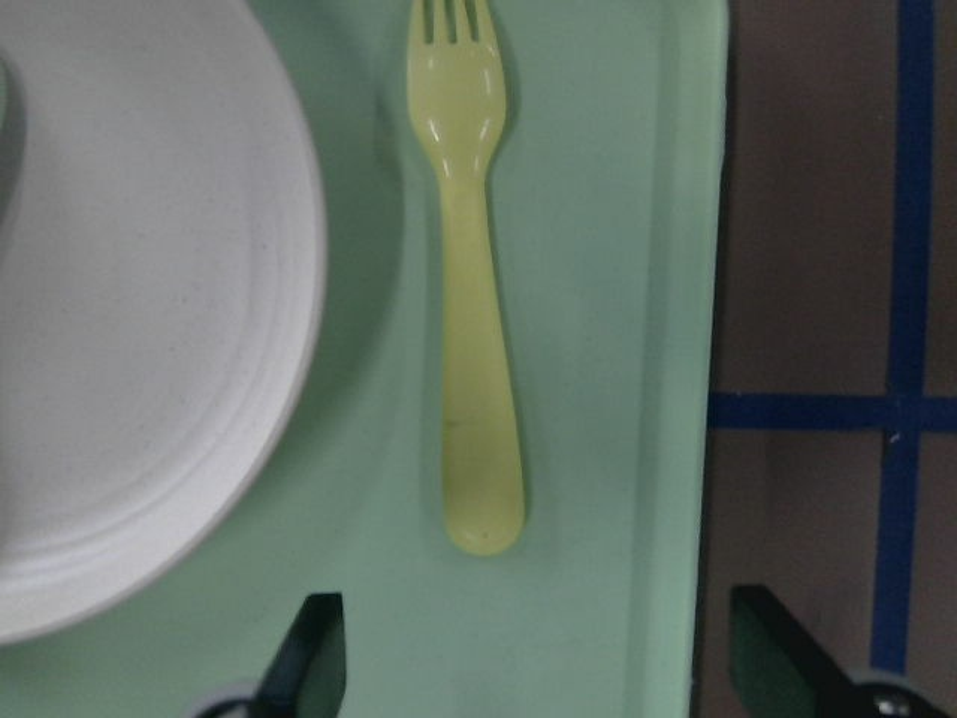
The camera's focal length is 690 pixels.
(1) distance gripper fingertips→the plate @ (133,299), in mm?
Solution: 137
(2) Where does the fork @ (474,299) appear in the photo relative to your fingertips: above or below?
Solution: above
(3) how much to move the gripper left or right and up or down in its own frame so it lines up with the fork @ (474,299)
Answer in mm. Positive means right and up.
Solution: [-14, 71]
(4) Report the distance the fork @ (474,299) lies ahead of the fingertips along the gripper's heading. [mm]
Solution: 38
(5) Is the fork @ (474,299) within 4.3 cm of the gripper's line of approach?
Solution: no
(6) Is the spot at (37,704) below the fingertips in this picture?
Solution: yes
